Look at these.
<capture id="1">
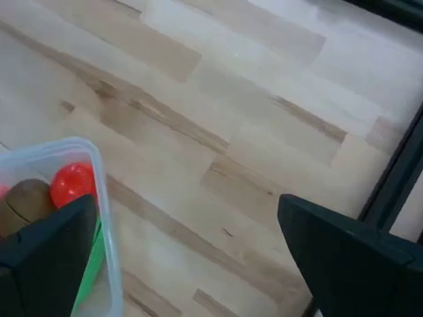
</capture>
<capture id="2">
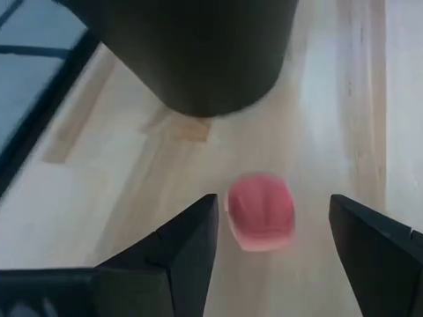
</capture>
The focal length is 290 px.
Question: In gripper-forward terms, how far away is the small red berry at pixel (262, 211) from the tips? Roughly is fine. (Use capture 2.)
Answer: Approximately 5 millimeters.

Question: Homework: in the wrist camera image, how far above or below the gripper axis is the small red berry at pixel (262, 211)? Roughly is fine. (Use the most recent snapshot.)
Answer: 5 millimeters down in the wrist view.

